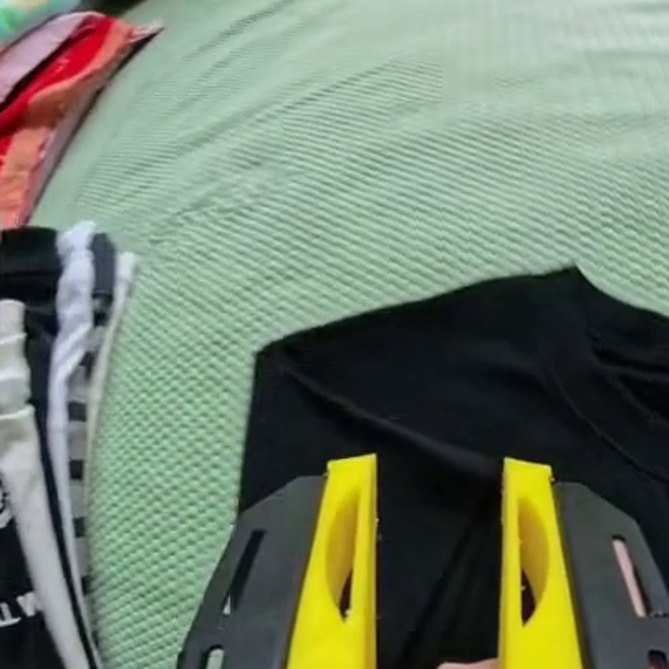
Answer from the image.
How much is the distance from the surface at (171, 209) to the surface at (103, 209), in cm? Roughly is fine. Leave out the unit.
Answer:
15
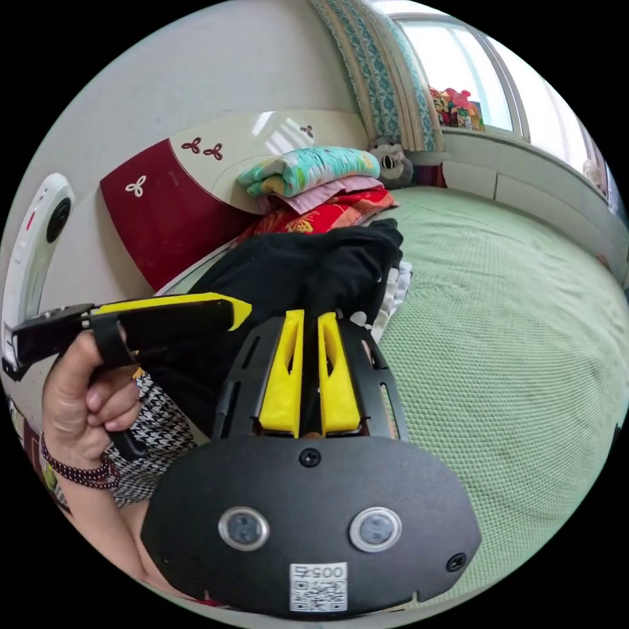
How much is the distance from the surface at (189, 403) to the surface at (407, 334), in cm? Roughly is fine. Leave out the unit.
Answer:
36
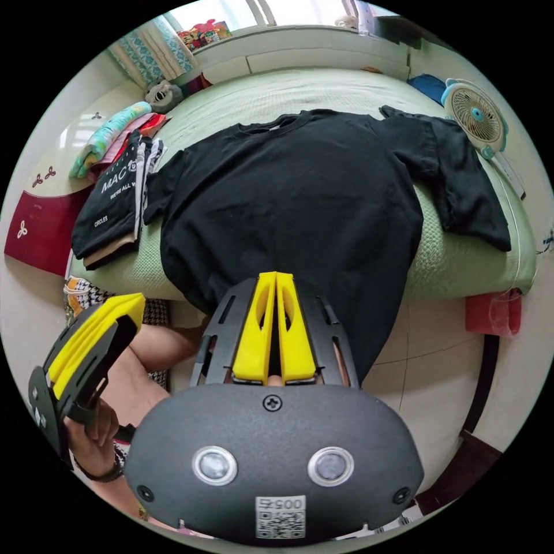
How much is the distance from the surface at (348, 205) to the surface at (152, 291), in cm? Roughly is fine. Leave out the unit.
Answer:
51
